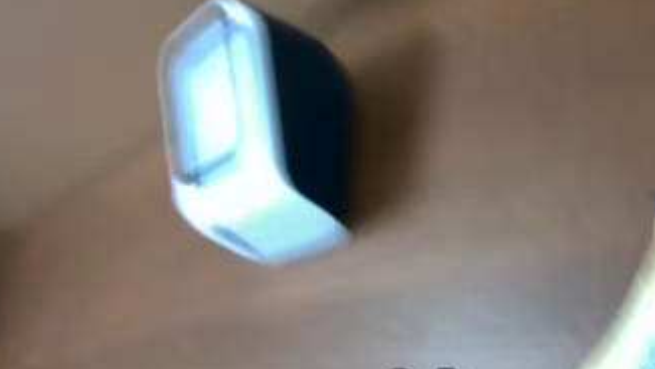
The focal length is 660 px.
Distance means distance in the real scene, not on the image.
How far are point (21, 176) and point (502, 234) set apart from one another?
69.5 centimetres

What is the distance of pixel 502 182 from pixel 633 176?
61 millimetres

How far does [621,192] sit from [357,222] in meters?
0.15

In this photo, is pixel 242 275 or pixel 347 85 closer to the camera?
pixel 347 85

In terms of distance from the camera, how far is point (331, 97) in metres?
0.36

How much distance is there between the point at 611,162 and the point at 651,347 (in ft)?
0.27

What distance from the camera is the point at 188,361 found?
43.6 cm

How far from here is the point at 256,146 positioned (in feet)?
1.04

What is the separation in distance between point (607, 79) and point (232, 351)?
0.26 meters

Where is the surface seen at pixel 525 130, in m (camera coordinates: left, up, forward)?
(-0.084, 0.023, 0.267)

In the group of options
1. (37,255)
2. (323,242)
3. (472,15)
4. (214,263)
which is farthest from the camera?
(37,255)

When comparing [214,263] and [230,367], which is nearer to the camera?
[230,367]

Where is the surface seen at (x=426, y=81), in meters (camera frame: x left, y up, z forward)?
(-0.052, 0.053, 0.334)

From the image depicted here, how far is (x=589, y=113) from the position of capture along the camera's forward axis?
0.795 ft

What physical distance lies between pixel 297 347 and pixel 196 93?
145mm

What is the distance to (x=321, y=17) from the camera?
17.35 inches

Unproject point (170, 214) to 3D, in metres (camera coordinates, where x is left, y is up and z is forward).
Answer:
(0.122, -0.023, 0.548)

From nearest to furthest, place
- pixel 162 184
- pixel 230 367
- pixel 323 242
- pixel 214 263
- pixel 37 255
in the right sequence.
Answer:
1. pixel 323 242
2. pixel 230 367
3. pixel 214 263
4. pixel 162 184
5. pixel 37 255

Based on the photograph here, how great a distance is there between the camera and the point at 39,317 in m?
0.74

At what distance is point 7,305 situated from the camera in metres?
0.86

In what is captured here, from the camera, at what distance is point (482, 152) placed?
28.3 centimetres

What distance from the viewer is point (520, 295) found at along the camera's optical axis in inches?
9.54
